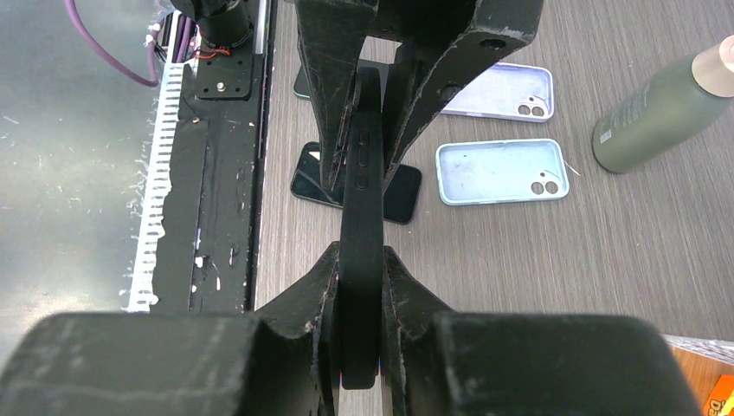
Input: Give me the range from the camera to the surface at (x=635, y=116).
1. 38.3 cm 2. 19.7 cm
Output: 1
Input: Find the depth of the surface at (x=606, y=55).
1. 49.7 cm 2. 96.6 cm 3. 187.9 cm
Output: 1
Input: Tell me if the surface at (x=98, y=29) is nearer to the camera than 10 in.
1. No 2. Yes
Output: 1
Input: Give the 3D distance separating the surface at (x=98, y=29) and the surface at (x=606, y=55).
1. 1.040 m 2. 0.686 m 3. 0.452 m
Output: 2
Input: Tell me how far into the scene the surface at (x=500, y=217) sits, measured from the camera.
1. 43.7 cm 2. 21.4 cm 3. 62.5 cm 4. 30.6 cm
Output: 1
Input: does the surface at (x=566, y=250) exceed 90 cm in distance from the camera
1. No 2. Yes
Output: 1
